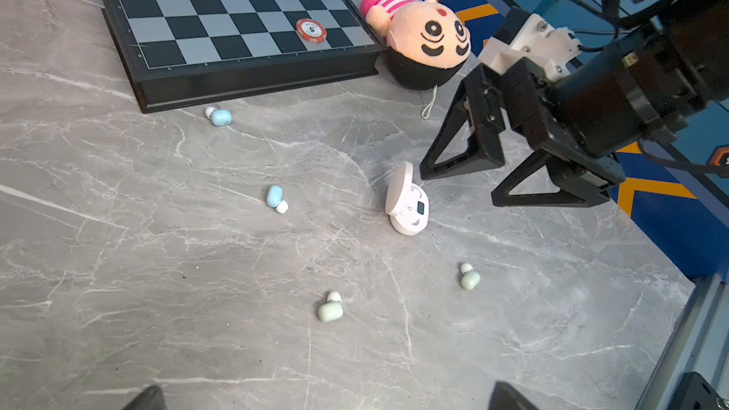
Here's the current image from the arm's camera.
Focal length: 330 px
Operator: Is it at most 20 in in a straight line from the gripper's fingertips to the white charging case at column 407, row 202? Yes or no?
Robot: Yes.
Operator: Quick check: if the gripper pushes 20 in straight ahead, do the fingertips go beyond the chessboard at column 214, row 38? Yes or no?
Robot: Yes.
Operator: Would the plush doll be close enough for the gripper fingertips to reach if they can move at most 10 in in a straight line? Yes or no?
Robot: No.
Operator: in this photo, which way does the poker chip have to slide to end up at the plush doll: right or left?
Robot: right
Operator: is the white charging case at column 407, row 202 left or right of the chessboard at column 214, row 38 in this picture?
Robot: right
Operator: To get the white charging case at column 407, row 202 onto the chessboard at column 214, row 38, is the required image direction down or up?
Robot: up
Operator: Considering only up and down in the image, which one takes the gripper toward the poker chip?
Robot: up
